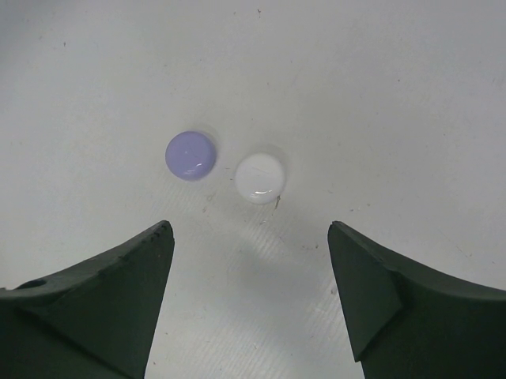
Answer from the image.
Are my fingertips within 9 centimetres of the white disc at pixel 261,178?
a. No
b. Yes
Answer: a. No
